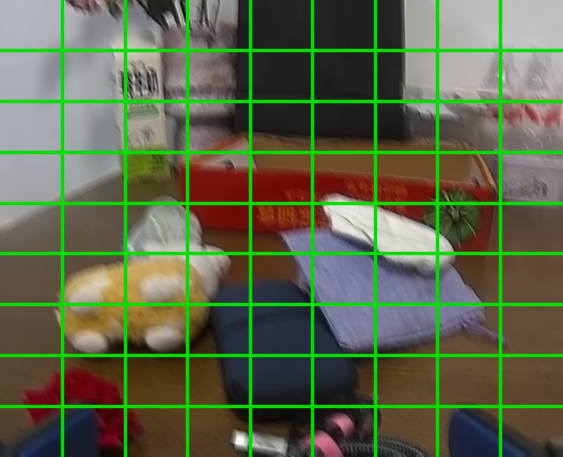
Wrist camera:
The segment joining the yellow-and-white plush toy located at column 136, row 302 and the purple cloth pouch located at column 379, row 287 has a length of 16 centimeters.
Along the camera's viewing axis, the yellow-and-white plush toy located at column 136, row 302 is 33 centimeters out.
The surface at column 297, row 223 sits 56 centimeters from the camera.
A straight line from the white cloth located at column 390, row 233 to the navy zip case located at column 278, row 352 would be 14 centimeters long.
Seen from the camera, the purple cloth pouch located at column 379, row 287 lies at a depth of 36 centimeters.
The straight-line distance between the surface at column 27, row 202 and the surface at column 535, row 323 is 107 centimeters.
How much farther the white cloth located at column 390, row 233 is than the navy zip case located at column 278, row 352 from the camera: 9 centimeters.
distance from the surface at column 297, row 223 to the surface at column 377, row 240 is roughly 19 centimeters
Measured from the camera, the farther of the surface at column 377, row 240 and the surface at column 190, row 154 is the surface at column 190, row 154.
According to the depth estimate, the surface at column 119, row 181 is 83 centimeters from the camera.
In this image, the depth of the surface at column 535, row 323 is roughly 39 centimeters.
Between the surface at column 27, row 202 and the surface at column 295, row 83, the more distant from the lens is the surface at column 27, row 202.
